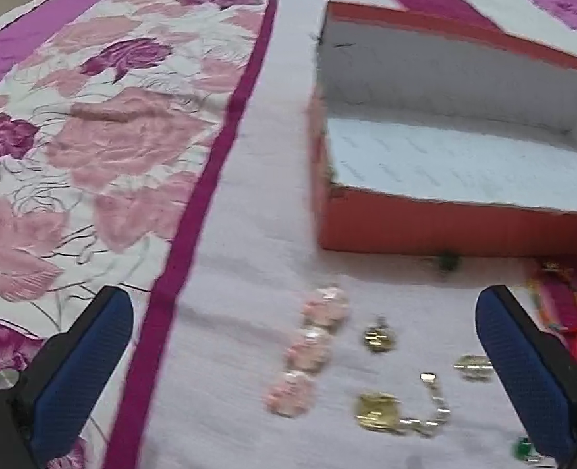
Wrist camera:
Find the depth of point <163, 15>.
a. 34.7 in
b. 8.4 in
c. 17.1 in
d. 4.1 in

c

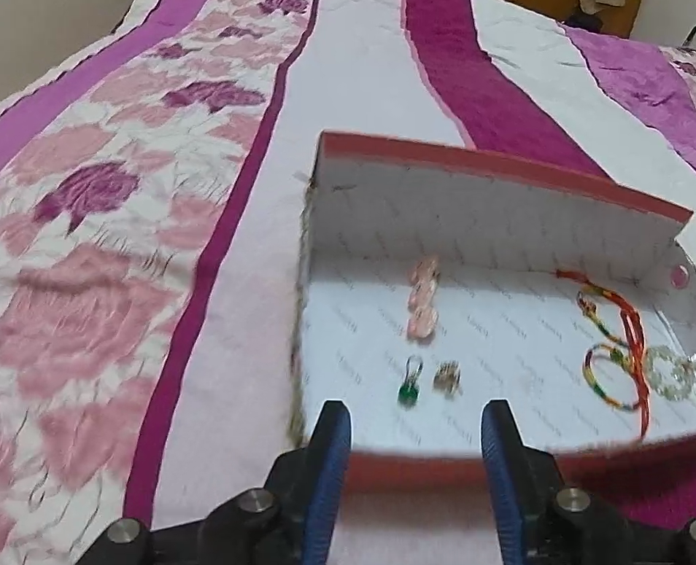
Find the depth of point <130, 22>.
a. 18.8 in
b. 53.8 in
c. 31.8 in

c

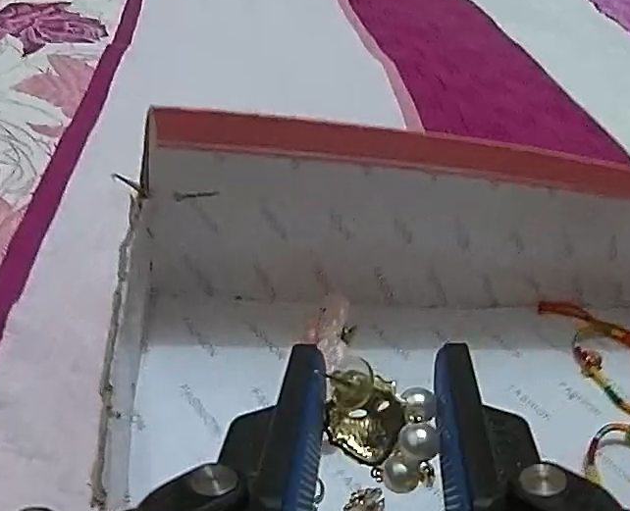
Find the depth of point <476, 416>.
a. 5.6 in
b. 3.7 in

b

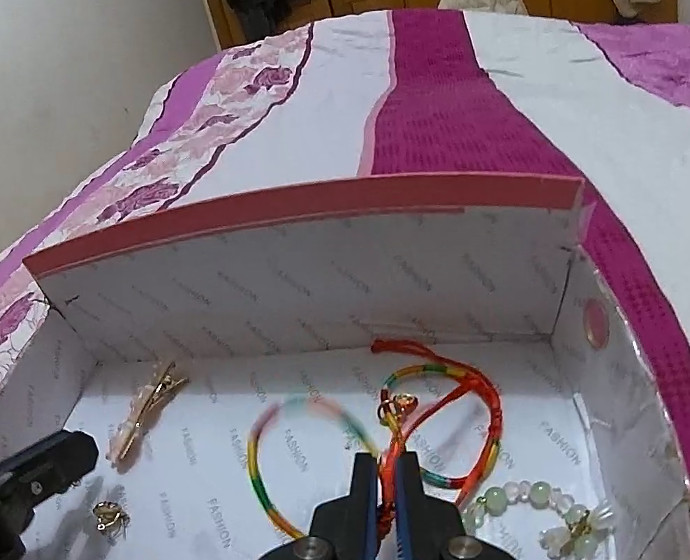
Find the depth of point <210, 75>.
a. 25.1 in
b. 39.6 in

b

